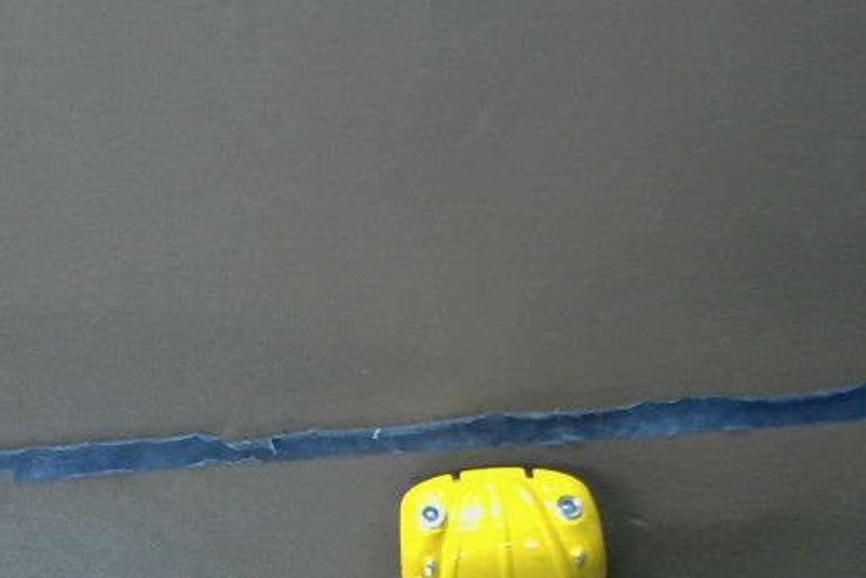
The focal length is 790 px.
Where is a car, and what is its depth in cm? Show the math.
Position in the image: (505, 556)
Opposite edges: (401, 550), (605, 550)
Size in pixels = 605 − 401 = 204 px
Real size ≈ 4.6 cm
Depth = focal length × real size / size in pixels = 790 × 4.6 / 204 = 17.8 cm
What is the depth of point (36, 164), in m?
0.18
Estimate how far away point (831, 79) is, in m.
0.17
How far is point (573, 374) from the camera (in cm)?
19.2
